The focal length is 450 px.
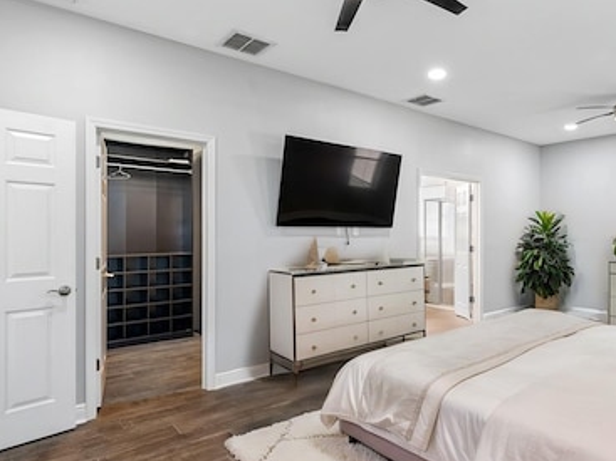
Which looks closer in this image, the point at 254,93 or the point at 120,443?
the point at 120,443

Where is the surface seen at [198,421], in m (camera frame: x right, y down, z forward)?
(-0.74, 1.36, 3.27)

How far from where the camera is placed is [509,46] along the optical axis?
11.4 feet

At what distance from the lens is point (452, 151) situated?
5814mm

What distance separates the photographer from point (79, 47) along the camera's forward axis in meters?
3.47

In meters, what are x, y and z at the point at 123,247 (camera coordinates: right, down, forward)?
(-2.16, 0.21, 5.79)

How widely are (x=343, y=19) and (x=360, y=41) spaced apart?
1035 mm

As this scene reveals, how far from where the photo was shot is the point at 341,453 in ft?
8.58

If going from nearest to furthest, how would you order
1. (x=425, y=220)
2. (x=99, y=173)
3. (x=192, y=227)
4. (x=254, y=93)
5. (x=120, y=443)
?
1. (x=120, y=443)
2. (x=99, y=173)
3. (x=254, y=93)
4. (x=192, y=227)
5. (x=425, y=220)

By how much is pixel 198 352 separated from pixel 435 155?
12.2 feet

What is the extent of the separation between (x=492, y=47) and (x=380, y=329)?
283 centimetres

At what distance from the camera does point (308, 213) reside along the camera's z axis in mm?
4433

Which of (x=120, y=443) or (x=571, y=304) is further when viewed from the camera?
(x=571, y=304)

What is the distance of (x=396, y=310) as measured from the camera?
15.3ft

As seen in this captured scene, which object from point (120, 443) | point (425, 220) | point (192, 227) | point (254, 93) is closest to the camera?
point (120, 443)

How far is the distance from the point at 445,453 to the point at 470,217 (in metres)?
4.86

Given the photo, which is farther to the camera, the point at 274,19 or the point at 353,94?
the point at 353,94

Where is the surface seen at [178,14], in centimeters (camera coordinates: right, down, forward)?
(-87, -151, 335)

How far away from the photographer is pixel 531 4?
2.82 metres

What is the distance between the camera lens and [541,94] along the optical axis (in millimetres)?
4554

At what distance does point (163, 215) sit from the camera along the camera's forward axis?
20.0 ft

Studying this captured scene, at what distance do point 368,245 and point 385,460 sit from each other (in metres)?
2.73

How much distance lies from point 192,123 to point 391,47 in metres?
1.76
